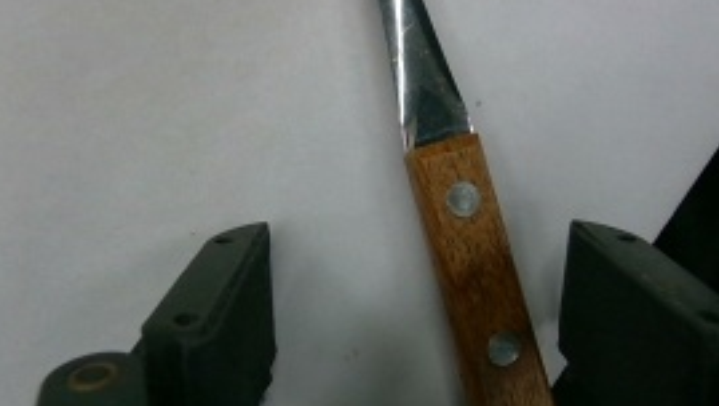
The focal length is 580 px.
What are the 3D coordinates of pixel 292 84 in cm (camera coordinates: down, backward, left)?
(-2.2, -10.9, 1.2)

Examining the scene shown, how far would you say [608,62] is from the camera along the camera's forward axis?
114 millimetres

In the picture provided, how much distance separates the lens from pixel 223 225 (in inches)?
4.21

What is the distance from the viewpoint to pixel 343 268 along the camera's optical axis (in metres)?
0.108

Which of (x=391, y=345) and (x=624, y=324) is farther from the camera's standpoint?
(x=391, y=345)

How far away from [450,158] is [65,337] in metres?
0.075

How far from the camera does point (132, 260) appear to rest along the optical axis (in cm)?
10.6

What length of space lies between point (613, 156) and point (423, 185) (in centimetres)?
4.1

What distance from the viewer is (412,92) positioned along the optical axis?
105 millimetres

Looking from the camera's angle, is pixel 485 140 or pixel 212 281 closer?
pixel 212 281

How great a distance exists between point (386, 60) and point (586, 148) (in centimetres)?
4.2

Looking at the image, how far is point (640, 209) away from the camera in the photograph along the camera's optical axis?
112 mm

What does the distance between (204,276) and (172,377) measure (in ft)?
0.053

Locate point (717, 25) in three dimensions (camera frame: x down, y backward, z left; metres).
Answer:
(-0.036, -0.116, -0.072)

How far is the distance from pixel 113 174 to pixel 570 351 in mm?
85

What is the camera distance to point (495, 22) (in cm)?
11.3

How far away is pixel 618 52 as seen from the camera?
0.114 meters

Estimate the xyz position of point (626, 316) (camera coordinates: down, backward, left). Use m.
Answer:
(0.015, -0.077, -0.036)

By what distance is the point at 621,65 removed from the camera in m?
0.114

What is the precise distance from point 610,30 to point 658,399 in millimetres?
74

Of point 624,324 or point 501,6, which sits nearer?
point 624,324
